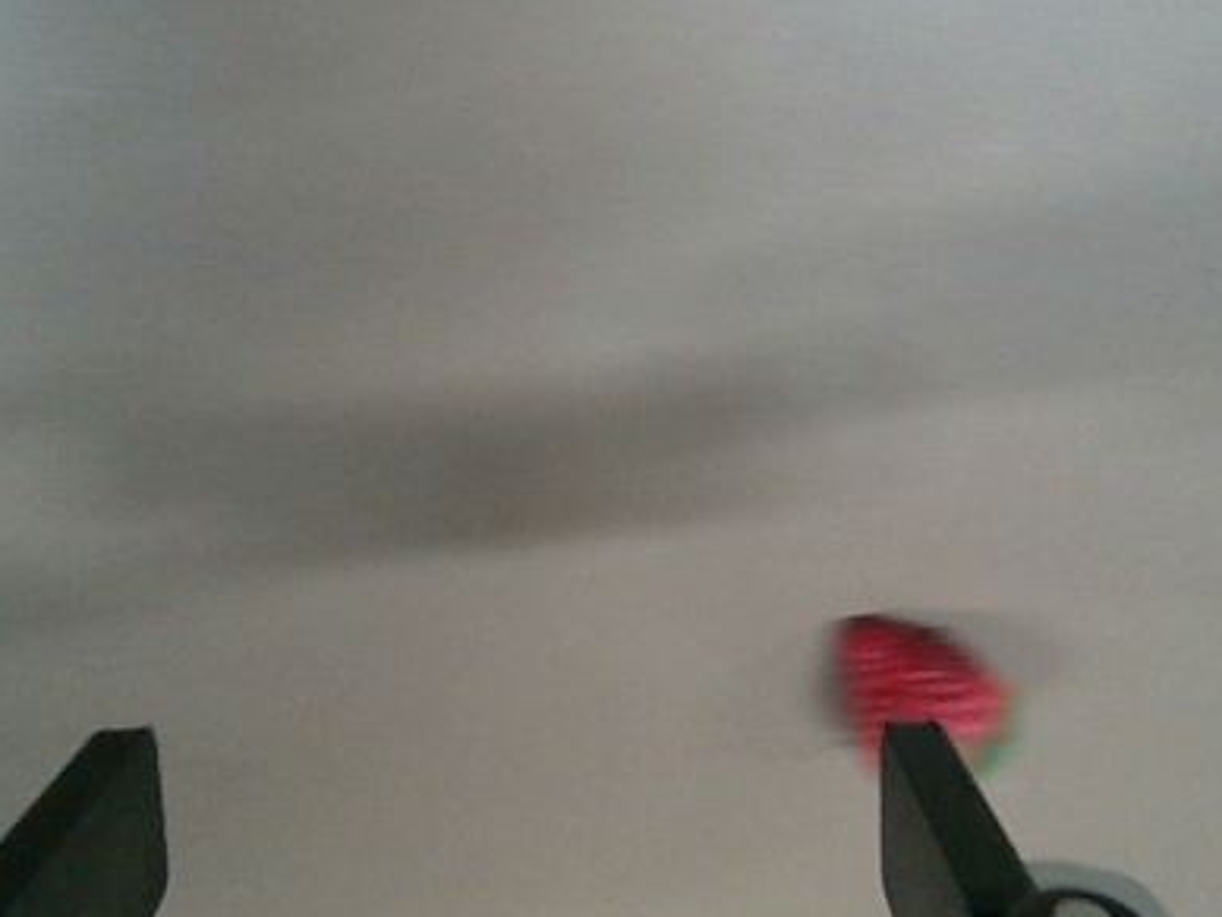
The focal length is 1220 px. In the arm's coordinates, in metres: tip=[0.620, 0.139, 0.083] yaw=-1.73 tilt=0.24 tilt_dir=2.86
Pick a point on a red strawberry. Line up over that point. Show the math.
Red strawberry: pixel (905, 672)
Spot straight below the gripper: (556, 447)
Gap right in the picture ≈ 0.072 m
Gap up in the picture ≈ -0.048 m
Picture right, in the arm's axes = (cos(yaw), sin(yaw)) = (cos(-1.73), sin(-1.73)) = (-0.159, -0.987)
Picture up, in the arm's axes = (-sin(yaw), cos(yaw)) = (0.987, -0.159)
Move = gap right × picture right + gap up × picture up = 0.072 × (-0.159, -0.987) + (-0.048) × (0.987, -0.159) = (-0.059, -0.063) m
New position = tip + move = (0.620, 0.139) + (-0.059, -0.063) = (0.561, 0.076) m
Distance to move = √((-0.059)² + (-0.063)²) = 0.086 m
Already lined up (within 0.02 m)? 0.086 ≥ 0.02, so no
